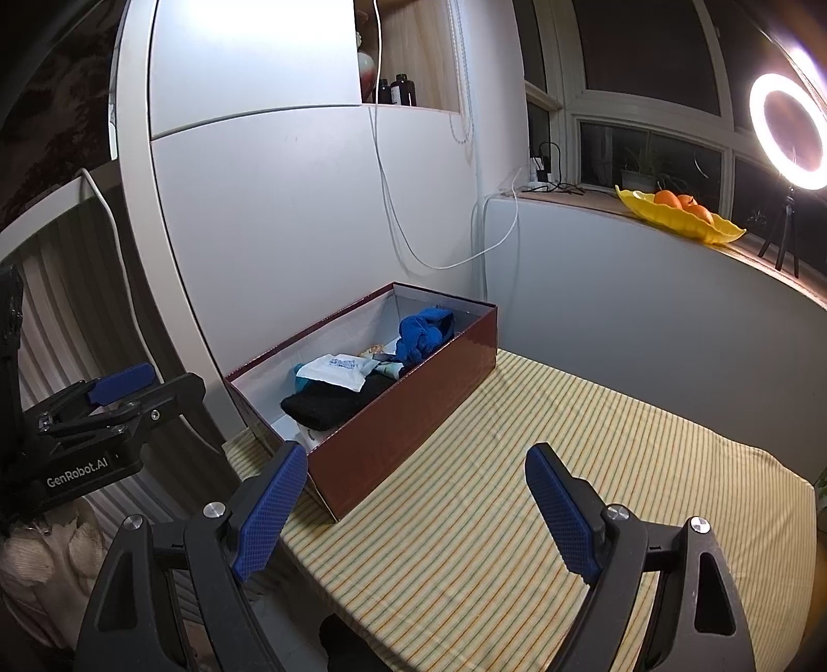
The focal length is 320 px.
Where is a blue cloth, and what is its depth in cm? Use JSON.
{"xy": [426, 330], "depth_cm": 38.8}
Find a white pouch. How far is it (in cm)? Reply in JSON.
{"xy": [337, 369], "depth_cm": 36.7}
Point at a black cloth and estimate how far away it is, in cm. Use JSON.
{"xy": [323, 407], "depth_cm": 31.4}
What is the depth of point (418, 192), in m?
0.52
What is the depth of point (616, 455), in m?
0.30
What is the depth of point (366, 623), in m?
0.20
